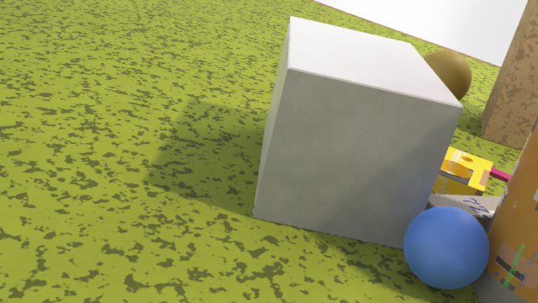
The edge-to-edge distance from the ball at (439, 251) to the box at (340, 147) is 0.4 centimeters.
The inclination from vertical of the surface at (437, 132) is 0 degrees.
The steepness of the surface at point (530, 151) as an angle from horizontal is 90 degrees.
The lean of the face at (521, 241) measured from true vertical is 0 degrees.
